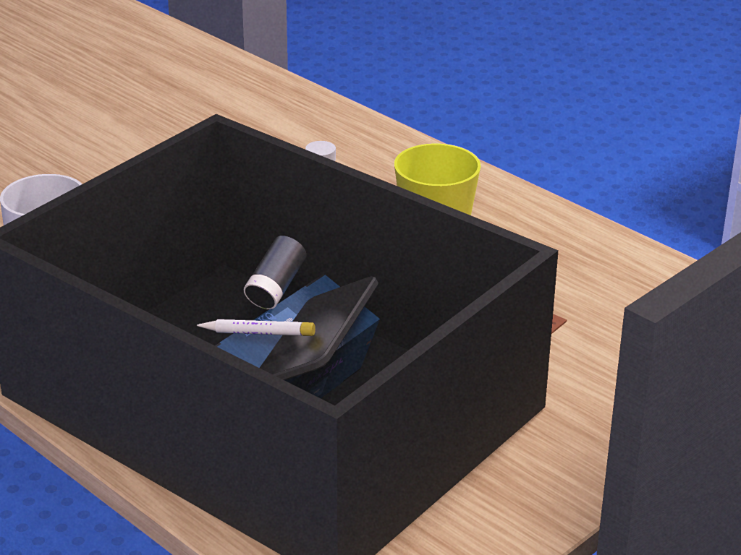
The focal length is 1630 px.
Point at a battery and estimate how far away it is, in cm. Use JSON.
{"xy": [275, 272], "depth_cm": 144.8}
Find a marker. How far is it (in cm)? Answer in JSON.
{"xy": [260, 327], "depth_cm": 137.6}
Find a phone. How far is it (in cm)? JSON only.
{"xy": [328, 332], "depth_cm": 136.1}
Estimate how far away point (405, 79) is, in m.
3.473
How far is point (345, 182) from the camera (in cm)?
151.3
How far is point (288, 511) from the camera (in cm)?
129.2
